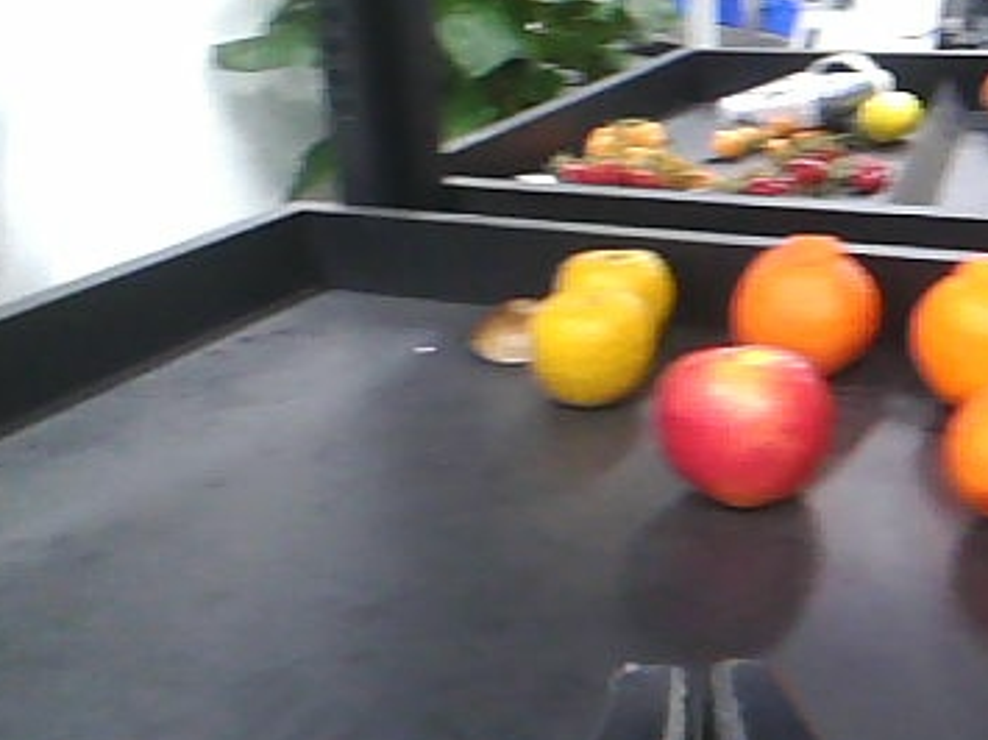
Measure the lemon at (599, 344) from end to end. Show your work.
Physical span ≈ 8.0 cm
Endpoints: (535, 344), (655, 344)
Span in the image = 655 − 535 = 120 px
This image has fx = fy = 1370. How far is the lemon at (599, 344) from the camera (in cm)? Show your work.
Depth = focal length × physical span / span in the image = 1370 × 8.0 / 120 = 91.3 cm
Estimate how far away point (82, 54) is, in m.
2.568
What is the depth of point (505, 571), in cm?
71.0
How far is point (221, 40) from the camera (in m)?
2.730
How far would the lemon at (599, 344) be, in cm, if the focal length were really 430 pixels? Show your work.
Depth = focal length × physical span / span in the image = 430 × 8.0 / 120 = 28.7 cm
